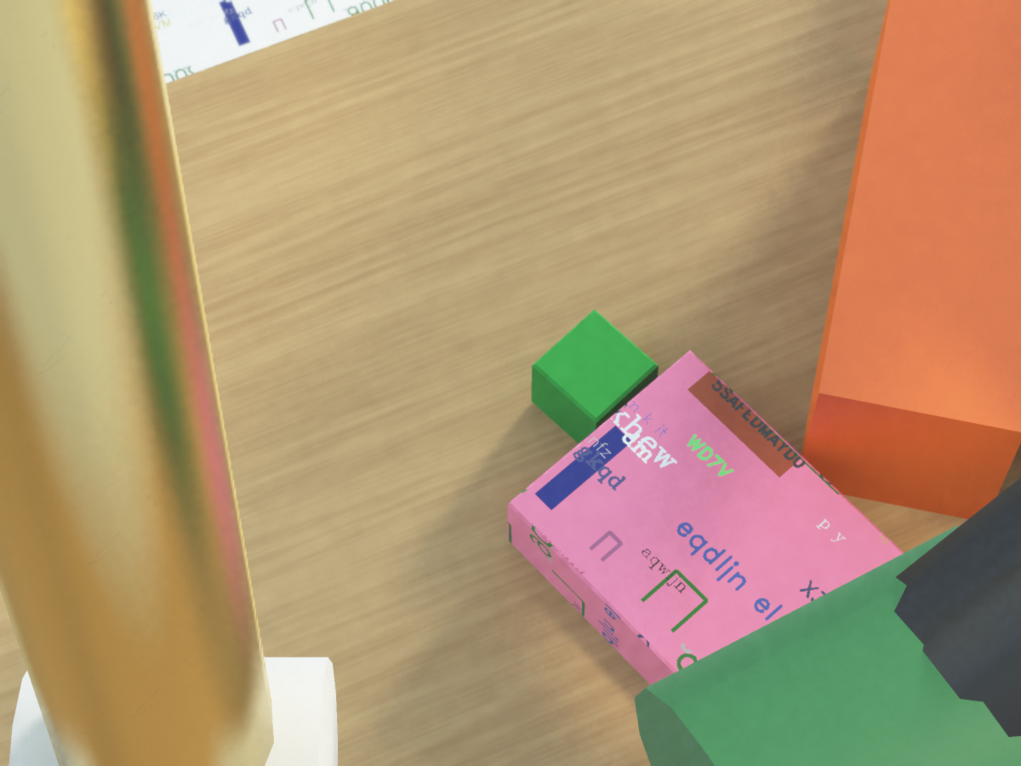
Give me the depth of the block at (590, 376). Use a full sentence.
Measured from the camera, the block at (590, 376) is 28.1 inches away.
The spot at (869, 288) is how far from the spot at (0, 603)? Use a full sentence.
The actual distance between the spot at (0, 603) and the spot at (869, 288) is close to 10.4 inches.
What's the distance to the box at (689, 524) from the camera position? Use a full sentence.
From where the picture was taken, the box at (689, 524) is about 27.2 inches away.
Camera-to-spot at (0, 603) range? Use a full sentence.
Relative to the camera, the spot at (0, 603) sits at a depth of 28.0 inches.
What distance separates the spot at (869, 288) from the camera? Use a full sentence.
In this image, the depth of the spot at (869, 288) is roughly 26.9 inches.
depth of the spot at (1013, 380)
Use a full sentence.
Relative to the camera, the spot at (1013, 380) sits at a depth of 26.4 inches.
